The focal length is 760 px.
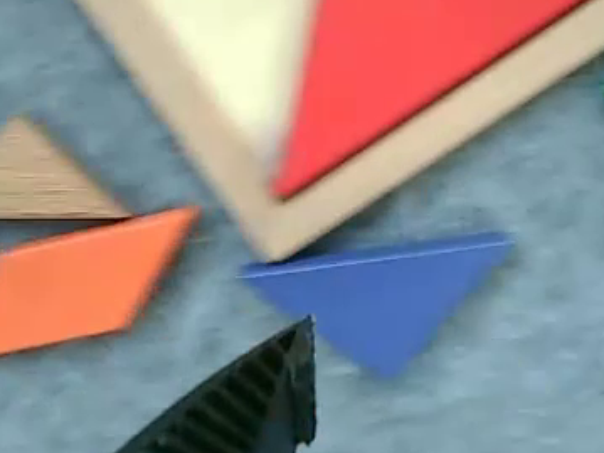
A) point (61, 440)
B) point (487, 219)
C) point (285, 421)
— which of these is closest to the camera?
point (285, 421)

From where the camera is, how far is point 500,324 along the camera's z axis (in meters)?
0.187

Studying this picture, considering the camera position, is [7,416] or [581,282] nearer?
[581,282]

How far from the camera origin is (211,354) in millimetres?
200

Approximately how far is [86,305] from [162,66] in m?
0.062

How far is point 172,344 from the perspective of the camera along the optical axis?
0.201 m

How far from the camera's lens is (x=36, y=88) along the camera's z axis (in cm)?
18.7

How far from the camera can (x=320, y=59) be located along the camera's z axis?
0.551 feet

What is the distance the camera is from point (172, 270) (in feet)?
0.640

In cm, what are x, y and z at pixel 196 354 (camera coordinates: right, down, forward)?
(-2.8, 3.3, 20.1)

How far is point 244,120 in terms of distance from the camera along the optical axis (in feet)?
0.590

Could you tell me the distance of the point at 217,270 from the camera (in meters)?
0.194

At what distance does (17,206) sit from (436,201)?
9.9cm

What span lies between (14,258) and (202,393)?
100mm

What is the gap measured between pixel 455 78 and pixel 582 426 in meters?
0.096

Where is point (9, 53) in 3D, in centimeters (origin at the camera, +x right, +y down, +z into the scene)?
(-6.9, -4.1, 18.5)

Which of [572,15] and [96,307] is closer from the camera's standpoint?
[572,15]

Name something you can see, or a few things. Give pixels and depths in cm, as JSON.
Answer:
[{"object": "tan triangle", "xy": [26, 174], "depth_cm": 18.3}, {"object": "dark blue triangle", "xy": [382, 302], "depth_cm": 18.1}, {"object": "orange parallelogram", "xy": [71, 283], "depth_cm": 18.9}]
